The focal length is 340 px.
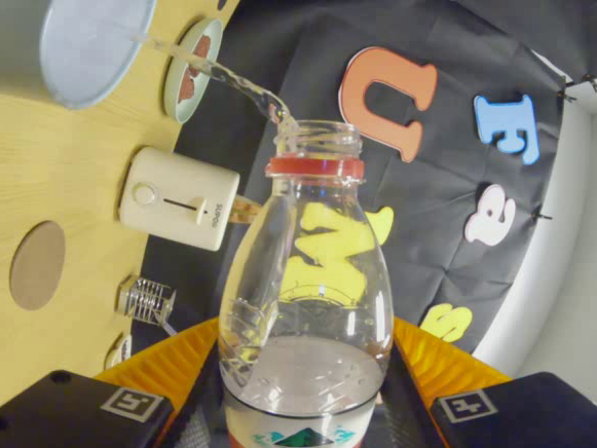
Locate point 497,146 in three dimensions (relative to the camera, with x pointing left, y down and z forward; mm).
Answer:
(-715, -298, 1025)

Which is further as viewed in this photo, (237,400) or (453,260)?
(453,260)

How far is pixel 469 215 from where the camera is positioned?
106.1cm

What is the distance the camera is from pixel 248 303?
0.103 meters

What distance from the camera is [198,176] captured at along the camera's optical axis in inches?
16.93

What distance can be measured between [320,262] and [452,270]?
1154 millimetres

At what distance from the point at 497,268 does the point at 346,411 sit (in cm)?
134.4

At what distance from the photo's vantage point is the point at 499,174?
1062 millimetres

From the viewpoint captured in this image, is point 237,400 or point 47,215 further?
point 47,215

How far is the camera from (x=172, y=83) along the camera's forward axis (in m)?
0.423

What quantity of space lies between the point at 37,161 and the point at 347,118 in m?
0.776

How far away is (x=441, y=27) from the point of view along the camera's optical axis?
80.4 cm

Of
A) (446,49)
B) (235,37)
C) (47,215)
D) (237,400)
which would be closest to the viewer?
(237,400)

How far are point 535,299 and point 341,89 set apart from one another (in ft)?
5.218

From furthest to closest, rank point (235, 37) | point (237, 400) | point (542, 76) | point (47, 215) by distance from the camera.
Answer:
point (542, 76) → point (235, 37) → point (47, 215) → point (237, 400)

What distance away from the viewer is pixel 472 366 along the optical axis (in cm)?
9.4

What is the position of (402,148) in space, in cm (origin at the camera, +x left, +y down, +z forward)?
(-30.1, -24.5, 91.9)

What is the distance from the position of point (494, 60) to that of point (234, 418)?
4.197ft

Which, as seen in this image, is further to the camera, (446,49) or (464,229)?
(464,229)

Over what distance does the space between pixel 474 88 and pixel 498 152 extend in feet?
0.921

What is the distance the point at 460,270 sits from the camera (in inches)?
44.04

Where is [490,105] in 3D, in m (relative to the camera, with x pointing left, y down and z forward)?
(-0.677, -0.456, 0.972)

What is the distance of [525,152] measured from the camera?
1.077 meters
